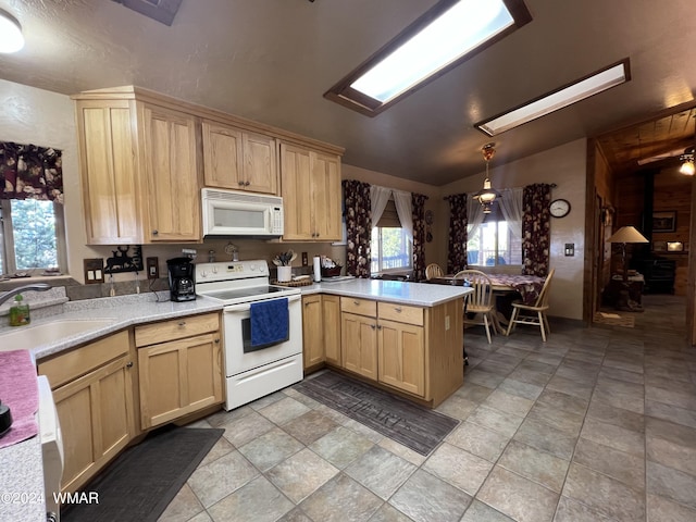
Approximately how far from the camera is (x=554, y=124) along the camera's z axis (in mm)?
3750

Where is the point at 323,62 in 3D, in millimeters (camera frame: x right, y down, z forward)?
(-170, -1379, 2062)

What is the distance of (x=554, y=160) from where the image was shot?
4578 millimetres

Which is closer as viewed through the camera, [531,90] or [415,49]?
[415,49]

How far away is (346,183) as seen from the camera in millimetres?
3906

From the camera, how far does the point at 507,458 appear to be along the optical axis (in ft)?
5.79

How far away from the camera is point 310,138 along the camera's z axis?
10.0ft

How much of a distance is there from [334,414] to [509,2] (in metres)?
2.95

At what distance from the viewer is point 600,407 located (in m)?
2.28

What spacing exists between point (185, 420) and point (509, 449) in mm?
2183

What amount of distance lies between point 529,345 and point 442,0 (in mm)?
3610

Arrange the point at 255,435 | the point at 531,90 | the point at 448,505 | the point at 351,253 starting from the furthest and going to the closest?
1. the point at 351,253
2. the point at 531,90
3. the point at 255,435
4. the point at 448,505

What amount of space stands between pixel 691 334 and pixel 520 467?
3640 millimetres

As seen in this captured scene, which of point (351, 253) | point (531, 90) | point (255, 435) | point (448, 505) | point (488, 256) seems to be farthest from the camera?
point (488, 256)

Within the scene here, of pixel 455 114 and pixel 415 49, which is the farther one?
pixel 455 114

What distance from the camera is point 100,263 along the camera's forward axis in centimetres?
217

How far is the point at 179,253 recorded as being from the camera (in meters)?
2.56

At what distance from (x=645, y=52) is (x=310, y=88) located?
9.25ft

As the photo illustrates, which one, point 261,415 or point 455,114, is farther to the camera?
point 455,114

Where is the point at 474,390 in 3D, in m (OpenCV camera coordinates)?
(1.09, 1.12, 2.56)

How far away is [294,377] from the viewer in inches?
105

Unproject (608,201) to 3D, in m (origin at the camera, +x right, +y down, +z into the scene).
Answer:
(5.29, -1.20, 6.03)

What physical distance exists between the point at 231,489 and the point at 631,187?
399 inches
